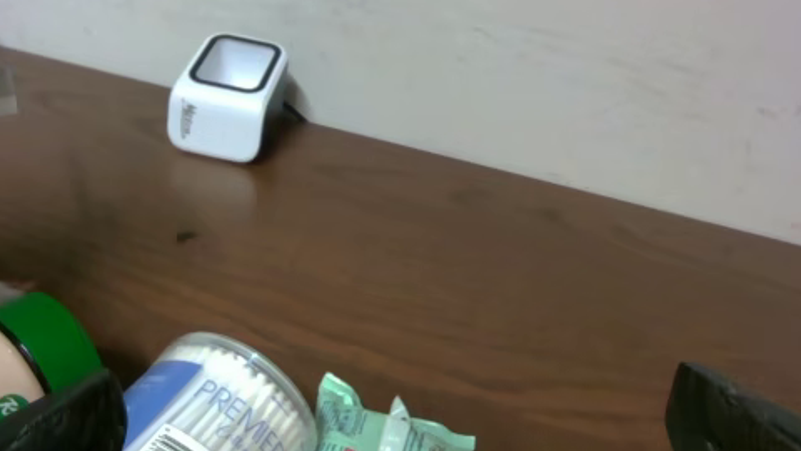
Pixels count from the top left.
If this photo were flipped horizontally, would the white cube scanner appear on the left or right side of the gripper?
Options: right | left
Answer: right
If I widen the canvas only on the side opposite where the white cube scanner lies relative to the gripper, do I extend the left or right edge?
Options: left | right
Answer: right
